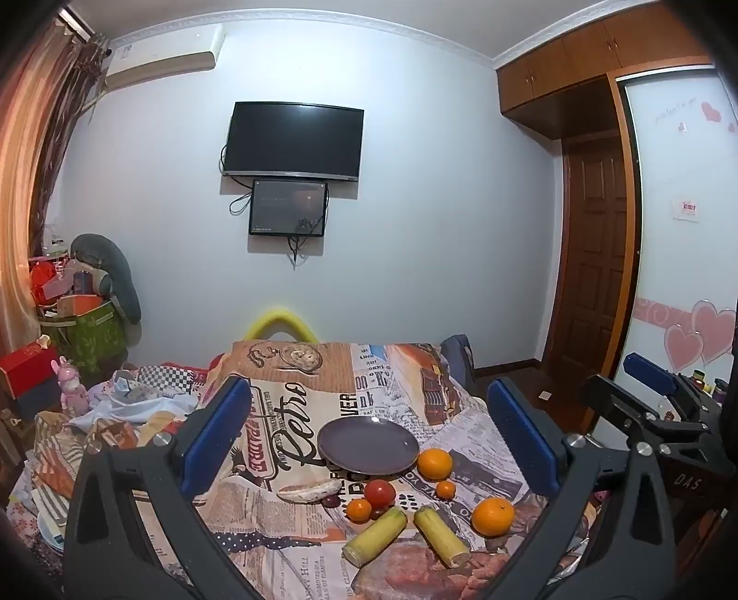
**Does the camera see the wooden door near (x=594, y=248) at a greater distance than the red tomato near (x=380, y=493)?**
yes

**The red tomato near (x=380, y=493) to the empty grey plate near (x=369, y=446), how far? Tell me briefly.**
Looks like 154 millimeters.

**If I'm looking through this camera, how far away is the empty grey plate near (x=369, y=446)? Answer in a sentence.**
It's roughly 499 millimeters from the lens.

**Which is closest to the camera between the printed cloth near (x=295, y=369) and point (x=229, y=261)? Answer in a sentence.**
The nearer one is the printed cloth near (x=295, y=369).

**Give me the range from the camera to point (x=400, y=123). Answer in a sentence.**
Point (x=400, y=123) sits about 1480 millimeters away.

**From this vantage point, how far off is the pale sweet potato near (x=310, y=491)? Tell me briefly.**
Looks like 345 millimeters.

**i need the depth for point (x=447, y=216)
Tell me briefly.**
Somewhere near 1684 millimeters.

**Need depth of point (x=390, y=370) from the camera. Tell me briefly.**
Looks like 795 millimeters.

